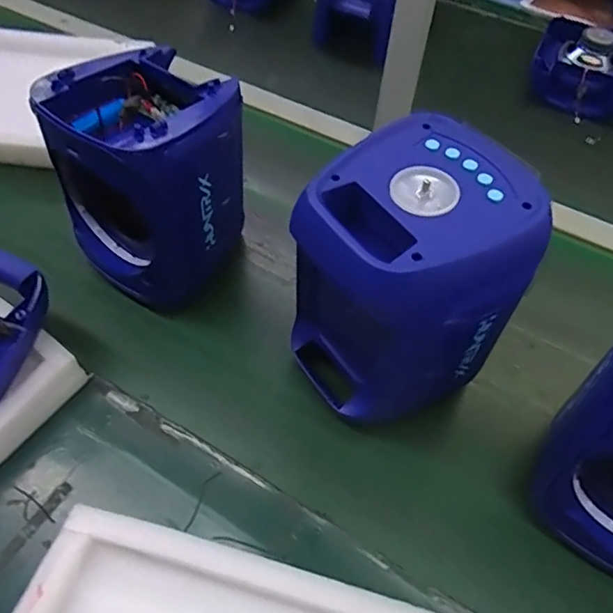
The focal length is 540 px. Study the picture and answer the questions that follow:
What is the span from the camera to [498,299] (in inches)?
16.24

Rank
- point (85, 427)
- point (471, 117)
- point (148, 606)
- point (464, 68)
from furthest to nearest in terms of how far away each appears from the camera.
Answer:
point (464, 68), point (471, 117), point (85, 427), point (148, 606)

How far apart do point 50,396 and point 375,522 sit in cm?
33.3

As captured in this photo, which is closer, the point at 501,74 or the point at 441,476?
the point at 441,476

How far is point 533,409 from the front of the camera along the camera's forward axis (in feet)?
1.876

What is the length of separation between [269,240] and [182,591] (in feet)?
1.358

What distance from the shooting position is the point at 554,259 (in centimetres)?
63.0

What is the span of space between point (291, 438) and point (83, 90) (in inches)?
15.95

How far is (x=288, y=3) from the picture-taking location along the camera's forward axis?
3.777 ft

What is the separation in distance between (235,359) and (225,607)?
9.75 inches

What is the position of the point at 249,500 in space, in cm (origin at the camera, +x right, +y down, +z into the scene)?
(-5.3, 17.8, 49.3)

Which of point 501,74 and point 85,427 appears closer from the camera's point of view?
point 85,427

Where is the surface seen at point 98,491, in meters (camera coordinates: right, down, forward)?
(-0.188, 0.167, 0.486)

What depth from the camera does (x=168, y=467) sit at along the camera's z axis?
1.649 feet

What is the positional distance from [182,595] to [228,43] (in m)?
0.967

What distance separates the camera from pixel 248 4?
1112 millimetres

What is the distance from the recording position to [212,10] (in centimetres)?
103.4

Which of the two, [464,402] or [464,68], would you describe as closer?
[464,402]

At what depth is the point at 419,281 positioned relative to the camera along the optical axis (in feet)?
1.213

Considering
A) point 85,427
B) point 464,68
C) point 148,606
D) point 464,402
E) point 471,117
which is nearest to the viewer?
point 148,606

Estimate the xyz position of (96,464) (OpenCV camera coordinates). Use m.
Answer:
(-0.197, 0.148, 0.504)

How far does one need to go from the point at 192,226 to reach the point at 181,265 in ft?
0.167

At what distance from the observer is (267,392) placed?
0.578m
